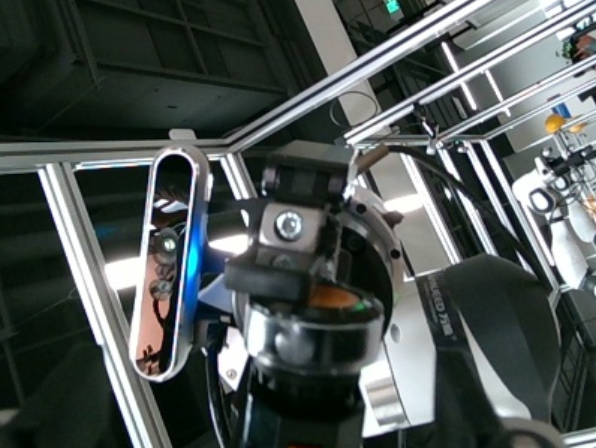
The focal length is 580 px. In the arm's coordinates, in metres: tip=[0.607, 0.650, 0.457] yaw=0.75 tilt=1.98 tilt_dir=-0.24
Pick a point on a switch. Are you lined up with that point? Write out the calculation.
Switch: pixel (310, 390)
Going straight down, the gripper lands at: (368, 329)
Offset right in the image ≈ -0.006 m
Offset up in the image ≈ 0.014 m (as if seen from straight overhead; perspective puts the point's pixel below the landing spot)
Image right, in the arm's axes = (cos(yaw), sin(yaw)) = (cos(0.75), sin(0.75)) = (0.732, 0.682)
Image up, in the arm's axes = (-sin(yaw), cos(yaw)) = (-0.682, 0.732)
Move = offset right × image right + offset up × image up = -0.006 × (0.732, 0.682) + 0.014 × (-0.682, 0.732) = (-0.014, 0.006) m
Goal = tip + move = (0.607, 0.650) + (-0.014, 0.006) = (0.593, 0.656) m
Length of the move = √((-0.014)² + 0.006²) = 0.015 m
Lined up (within 0.02 m)? 0.015 < 0.02, so yes
